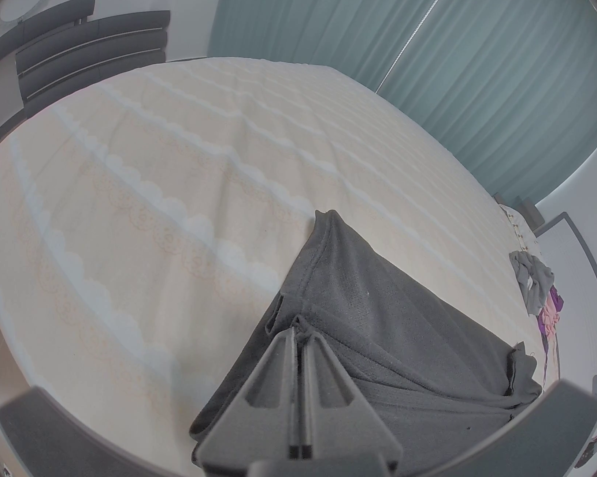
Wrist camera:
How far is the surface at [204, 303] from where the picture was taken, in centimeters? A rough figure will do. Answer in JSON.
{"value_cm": 10}
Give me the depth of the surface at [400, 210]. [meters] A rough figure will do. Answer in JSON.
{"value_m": 0.24}
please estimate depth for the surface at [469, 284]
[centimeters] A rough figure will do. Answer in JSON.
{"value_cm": 23}
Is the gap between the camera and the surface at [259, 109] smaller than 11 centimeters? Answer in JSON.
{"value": false}
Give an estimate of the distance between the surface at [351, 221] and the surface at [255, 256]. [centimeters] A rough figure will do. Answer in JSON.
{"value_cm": 11}
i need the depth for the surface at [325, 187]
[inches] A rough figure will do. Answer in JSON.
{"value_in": 8}
